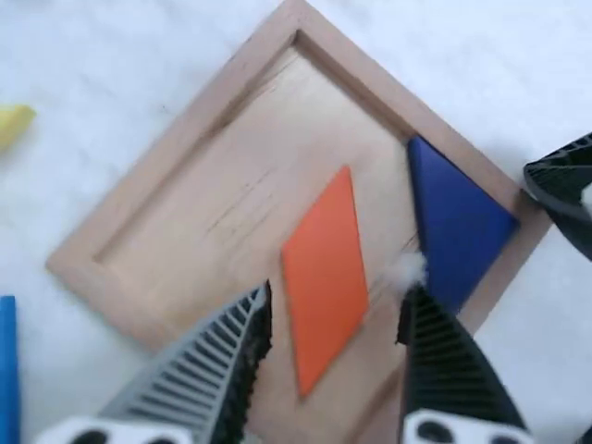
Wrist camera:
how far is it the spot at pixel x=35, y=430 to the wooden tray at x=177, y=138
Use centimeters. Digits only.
10.3
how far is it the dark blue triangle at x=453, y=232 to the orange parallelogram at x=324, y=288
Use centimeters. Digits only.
4.8
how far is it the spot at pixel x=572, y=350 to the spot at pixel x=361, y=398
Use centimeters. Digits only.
7.9
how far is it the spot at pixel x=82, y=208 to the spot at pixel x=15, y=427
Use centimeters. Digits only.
7.0
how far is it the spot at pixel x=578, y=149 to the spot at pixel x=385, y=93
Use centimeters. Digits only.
6.6
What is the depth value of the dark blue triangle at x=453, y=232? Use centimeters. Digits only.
14.3
